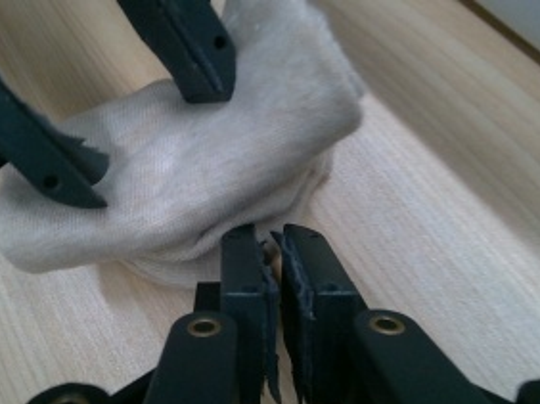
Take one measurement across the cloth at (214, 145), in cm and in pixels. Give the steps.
Real size ~ 7.7 cm
Endpoints: (45, 271), (340, 52)
Size in pixels = sqrt((340 - 45)**2 + (271 - 52)**2) = 367 px
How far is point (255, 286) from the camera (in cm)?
6.7
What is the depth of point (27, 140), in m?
0.074
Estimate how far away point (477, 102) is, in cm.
12.5
